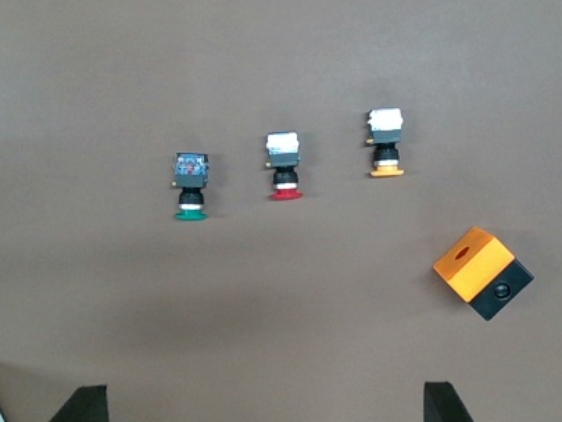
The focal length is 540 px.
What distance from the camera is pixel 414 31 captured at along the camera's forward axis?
2.026 feet

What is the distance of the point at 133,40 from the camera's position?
25.10 inches

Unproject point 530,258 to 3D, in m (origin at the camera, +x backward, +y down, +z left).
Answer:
(-0.646, 0.059, -0.306)

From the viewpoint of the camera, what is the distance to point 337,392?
685 mm

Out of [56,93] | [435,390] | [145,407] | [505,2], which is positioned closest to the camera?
[435,390]

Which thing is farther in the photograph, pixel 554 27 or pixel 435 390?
pixel 554 27

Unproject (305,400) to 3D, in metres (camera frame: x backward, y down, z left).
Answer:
(-0.689, 0.242, -0.032)

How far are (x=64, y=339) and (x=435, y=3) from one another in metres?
0.614

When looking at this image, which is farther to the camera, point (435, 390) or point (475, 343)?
point (475, 343)

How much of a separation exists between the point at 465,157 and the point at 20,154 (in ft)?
1.777

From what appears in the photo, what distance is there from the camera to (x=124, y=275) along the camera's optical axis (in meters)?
0.679

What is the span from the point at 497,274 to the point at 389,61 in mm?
272

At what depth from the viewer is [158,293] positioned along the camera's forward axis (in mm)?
679

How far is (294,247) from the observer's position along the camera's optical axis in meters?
0.662

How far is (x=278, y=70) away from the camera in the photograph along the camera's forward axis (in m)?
0.633

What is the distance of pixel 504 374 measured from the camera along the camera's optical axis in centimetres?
66.8

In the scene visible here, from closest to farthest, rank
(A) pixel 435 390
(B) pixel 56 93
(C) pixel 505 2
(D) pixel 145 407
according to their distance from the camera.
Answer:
(A) pixel 435 390, (C) pixel 505 2, (B) pixel 56 93, (D) pixel 145 407

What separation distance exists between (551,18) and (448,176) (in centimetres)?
21.8

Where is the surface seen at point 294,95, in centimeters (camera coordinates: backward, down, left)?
(-63.6, -13.8, -1.7)

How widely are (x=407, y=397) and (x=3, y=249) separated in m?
0.542

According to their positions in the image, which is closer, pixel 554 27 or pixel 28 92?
pixel 554 27

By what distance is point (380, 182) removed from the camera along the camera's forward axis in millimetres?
645

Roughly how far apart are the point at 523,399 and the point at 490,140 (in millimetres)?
330
